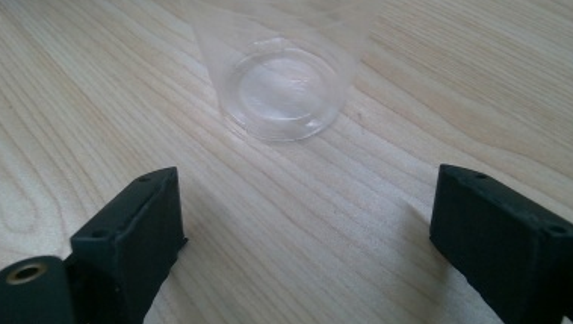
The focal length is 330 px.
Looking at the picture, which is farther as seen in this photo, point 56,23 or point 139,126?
point 56,23

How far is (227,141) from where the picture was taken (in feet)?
0.39

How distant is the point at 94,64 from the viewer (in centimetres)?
13.6

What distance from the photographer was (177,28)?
0.15m

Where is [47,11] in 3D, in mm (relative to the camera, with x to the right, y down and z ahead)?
(-114, -72, 152)

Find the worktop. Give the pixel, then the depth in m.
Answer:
(55, 93), 0.128 m

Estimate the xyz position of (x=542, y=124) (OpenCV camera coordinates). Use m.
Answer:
(0.094, -0.014, 0.123)

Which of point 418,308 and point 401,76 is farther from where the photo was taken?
point 401,76

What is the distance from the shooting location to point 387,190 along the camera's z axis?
0.11 meters

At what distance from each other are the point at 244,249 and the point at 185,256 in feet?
0.06

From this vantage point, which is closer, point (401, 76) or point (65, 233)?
point (65, 233)

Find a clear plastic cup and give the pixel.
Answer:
(286, 93)

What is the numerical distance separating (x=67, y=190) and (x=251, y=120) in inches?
2.62

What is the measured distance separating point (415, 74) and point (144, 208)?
0.12m

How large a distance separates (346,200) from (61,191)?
9.5cm

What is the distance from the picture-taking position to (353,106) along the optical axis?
4.97 inches

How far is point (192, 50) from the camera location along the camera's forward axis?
5.53 inches

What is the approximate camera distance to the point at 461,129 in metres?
0.12

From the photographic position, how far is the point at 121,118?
122 millimetres
